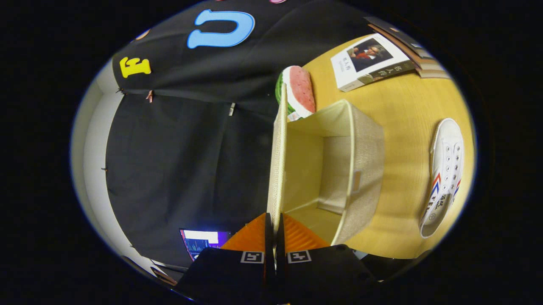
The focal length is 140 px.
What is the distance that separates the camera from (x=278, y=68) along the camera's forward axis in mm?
648

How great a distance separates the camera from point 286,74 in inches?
17.39

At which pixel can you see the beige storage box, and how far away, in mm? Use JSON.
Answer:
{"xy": [360, 161], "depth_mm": 176}

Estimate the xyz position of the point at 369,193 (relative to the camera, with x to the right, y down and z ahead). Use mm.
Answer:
(172, 75, 205)

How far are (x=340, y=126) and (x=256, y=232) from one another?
29.2cm

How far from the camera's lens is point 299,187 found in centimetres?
37.6

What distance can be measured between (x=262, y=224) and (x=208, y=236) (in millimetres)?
895

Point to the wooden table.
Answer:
(403, 115)

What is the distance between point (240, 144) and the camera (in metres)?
1.017

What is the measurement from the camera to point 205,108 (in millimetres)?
908

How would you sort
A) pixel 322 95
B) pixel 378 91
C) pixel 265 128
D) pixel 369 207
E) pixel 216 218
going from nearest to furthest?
pixel 369 207 → pixel 378 91 → pixel 322 95 → pixel 216 218 → pixel 265 128

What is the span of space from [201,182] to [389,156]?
40.34 inches

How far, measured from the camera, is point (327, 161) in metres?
0.410

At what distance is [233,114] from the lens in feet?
3.302

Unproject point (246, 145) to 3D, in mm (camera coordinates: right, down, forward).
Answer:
(-221, -109, 1035)

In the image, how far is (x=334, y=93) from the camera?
0.407 metres

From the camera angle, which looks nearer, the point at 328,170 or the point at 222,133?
the point at 328,170

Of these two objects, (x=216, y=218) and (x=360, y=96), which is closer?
(x=360, y=96)

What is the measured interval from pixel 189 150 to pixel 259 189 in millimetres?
623
